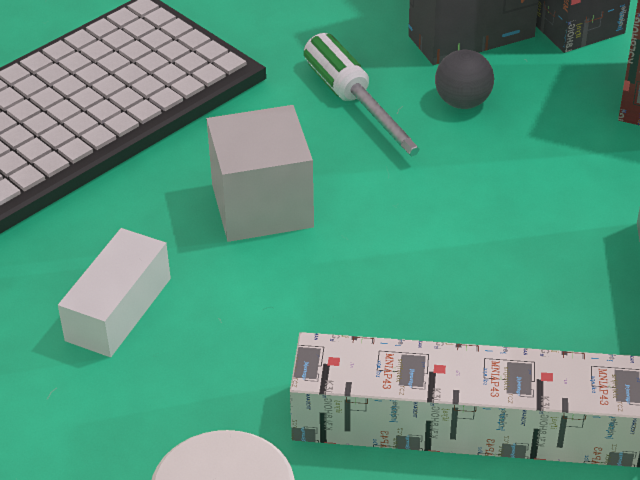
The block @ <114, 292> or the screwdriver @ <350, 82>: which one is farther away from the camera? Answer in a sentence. The screwdriver is further away.
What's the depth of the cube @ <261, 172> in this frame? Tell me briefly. Approximately 86.8 centimetres.
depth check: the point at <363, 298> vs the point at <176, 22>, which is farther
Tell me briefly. The point at <176, 22>, I'd say.
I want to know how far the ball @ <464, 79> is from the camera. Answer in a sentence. It's about 96.4 centimetres away.
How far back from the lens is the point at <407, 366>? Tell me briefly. 76.9 centimetres.
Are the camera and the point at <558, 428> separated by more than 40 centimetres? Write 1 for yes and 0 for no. 1
